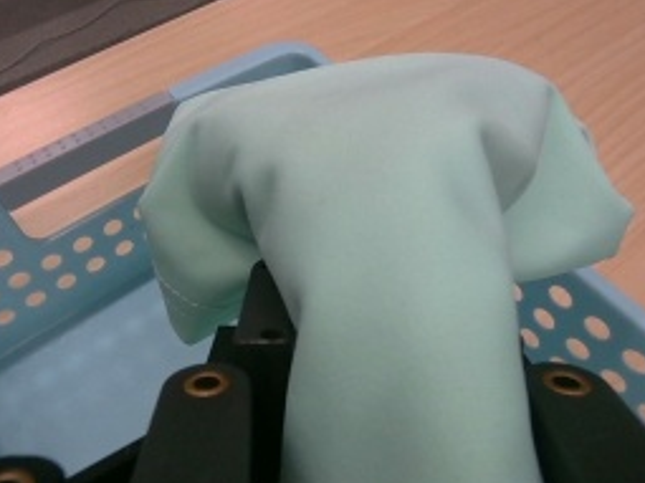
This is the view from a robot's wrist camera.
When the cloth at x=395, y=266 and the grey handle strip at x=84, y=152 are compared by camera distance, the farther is the grey handle strip.
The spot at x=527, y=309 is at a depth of 205 mm.
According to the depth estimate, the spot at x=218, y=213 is 110 mm from the camera.
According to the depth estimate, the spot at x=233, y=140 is 96 mm from the camera.
